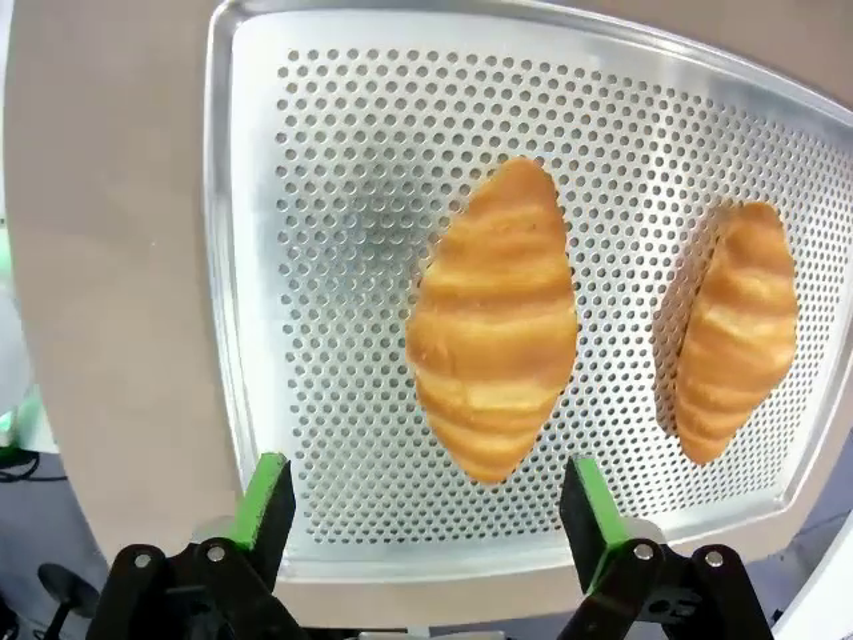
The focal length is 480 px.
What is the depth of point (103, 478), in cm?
23.7
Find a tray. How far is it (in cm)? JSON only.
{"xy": [356, 119], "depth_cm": 18.4}
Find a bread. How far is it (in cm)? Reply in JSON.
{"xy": [493, 326], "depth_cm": 17.5}
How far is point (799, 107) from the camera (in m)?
0.193
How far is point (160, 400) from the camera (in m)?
0.222
